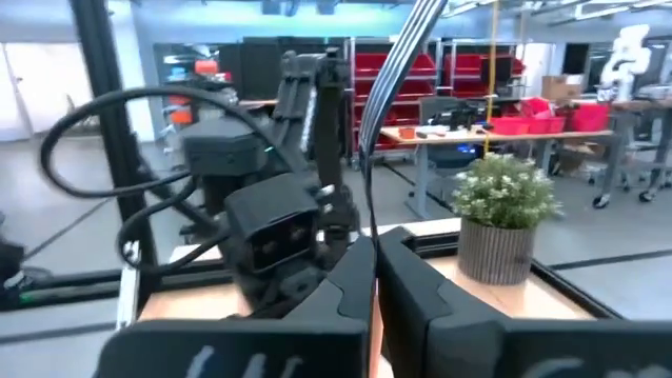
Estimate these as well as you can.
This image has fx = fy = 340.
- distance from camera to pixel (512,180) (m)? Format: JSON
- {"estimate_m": 0.54}
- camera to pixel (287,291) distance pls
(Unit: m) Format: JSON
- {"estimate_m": 0.22}
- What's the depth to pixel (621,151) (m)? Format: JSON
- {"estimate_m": 2.55}
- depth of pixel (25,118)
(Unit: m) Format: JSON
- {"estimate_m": 3.81}
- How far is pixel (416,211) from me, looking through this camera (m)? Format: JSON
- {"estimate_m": 2.82}
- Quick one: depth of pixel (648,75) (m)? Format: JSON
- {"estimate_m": 2.44}
